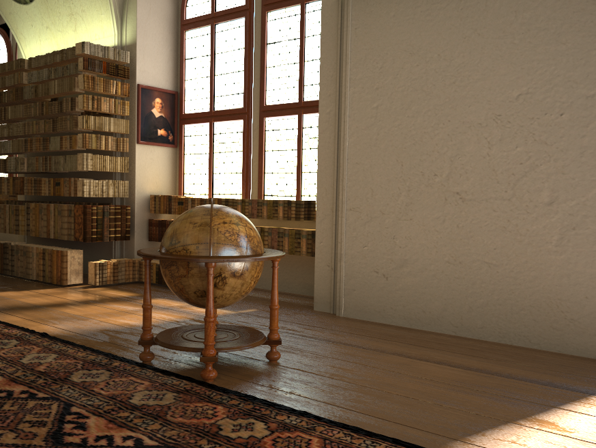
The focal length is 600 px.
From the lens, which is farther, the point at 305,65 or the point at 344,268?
the point at 305,65

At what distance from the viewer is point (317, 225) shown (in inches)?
311

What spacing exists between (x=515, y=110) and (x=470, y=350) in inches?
96.9

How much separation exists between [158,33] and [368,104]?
4.97 meters

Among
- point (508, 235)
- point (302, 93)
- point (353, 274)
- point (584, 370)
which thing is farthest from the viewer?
point (302, 93)

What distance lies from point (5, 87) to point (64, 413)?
9.09 meters

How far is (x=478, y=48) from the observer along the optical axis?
6428 mm

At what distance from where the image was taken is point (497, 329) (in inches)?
250

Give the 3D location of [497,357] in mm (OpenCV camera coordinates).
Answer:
(1890, 1264, 5716)

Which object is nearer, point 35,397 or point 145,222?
point 35,397

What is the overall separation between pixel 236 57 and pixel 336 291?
14.7 feet

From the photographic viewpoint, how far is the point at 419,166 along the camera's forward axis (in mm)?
6872

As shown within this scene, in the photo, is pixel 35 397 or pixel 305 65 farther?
pixel 305 65

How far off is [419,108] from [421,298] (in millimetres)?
2158

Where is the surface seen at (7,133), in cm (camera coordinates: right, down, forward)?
(-532, -165, 1109)

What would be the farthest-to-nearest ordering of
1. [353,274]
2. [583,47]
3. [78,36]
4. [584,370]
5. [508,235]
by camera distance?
[78,36]
[353,274]
[508,235]
[583,47]
[584,370]

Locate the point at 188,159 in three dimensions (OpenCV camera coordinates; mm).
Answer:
(-1942, -1142, 10743)

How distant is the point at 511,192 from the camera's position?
6.23 metres

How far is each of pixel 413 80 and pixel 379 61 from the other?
525mm

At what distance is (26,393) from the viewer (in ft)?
14.0

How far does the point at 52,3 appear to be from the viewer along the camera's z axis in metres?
11.1

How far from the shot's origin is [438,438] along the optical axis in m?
3.71

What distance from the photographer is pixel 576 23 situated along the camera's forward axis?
5.83 m
